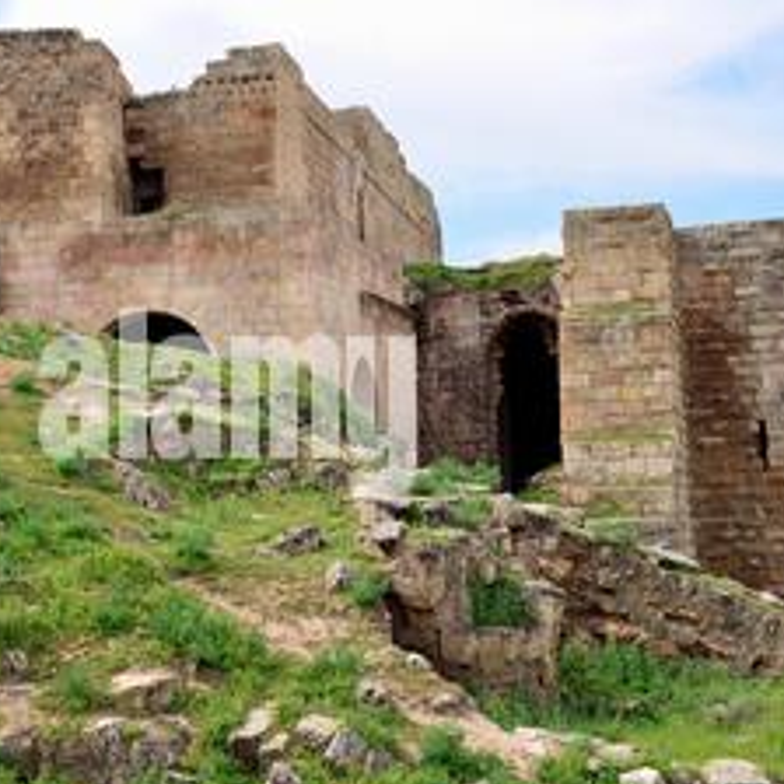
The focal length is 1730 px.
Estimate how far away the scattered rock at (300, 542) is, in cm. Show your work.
Endpoints: (268, 547), (325, 536)
Physical size ≈ 31.6 cm
Apparent size = √((325 - 268)² + (547 - 536)²) = 58 px
Depth = focal length × physical size / apparent size = 1730 × 31.6 / 58 = 942.6 cm
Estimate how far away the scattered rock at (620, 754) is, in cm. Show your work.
Endpoints: (591, 751), (643, 758)
Physical size ≈ 22.4 cm
Apparent size = √((643 - 591)² + (758 - 751)²) = 52 px
Depth = focal length × physical size / apparent size = 1730 × 22.4 / 52 = 745.2 cm
